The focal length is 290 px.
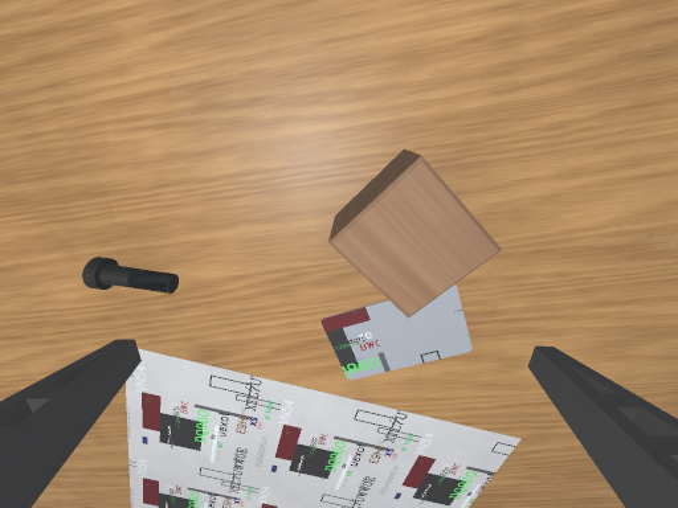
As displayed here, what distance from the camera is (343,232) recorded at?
118 millimetres

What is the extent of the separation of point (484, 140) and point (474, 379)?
15.3cm

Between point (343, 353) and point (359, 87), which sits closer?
point (359, 87)

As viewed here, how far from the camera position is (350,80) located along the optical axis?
0.443 feet

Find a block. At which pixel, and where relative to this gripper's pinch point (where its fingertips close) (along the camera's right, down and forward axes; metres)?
(411,234), offset (0.029, -0.035, 0.037)

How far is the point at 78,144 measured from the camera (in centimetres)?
15.3

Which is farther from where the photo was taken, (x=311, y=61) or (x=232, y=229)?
(x=232, y=229)

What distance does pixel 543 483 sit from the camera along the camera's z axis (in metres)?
0.238

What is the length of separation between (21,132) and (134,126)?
0.202ft

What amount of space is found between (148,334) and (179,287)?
4.7 centimetres

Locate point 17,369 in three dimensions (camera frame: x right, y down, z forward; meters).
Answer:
(-0.241, 0.087, 0.220)

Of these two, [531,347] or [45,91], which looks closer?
[45,91]

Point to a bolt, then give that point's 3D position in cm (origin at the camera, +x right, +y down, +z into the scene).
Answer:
(126, 277), at (-12.1, 1.3, 16.6)

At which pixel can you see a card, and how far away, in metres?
(396, 336), 0.189 metres

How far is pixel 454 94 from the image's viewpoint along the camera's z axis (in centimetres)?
13.5

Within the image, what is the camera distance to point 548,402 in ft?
0.672

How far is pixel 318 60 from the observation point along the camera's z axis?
0.436 ft

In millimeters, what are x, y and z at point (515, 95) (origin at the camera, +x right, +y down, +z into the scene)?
(81, -72, 134)

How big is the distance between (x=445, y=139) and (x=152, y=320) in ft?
0.686

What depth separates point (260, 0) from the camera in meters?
0.125
